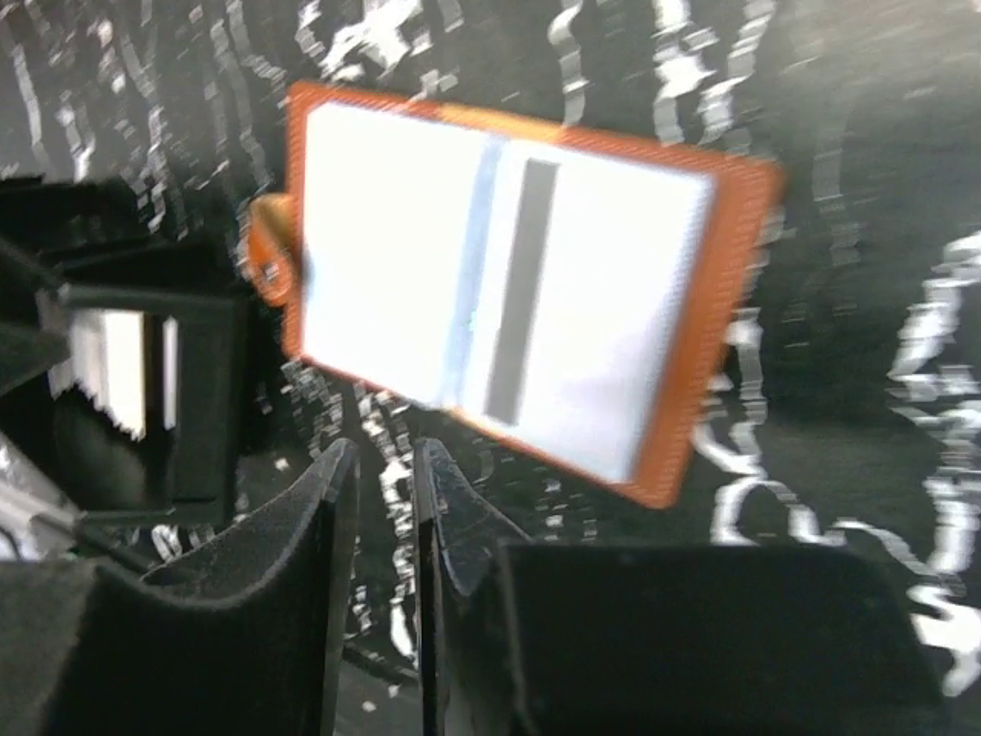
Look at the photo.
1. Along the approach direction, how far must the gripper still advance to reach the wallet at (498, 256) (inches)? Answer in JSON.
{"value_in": 3.0}
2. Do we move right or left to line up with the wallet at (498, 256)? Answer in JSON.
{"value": "right"}
